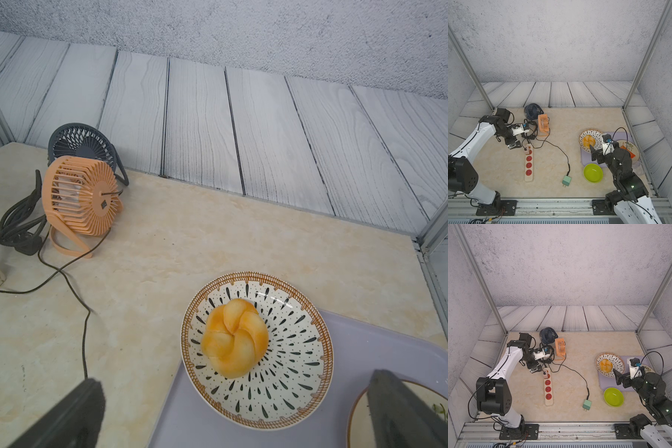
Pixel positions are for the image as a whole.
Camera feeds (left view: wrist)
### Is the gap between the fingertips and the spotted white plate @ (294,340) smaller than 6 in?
Nope.

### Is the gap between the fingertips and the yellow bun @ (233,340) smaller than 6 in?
Nope.

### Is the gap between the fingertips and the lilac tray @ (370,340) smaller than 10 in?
Nope.

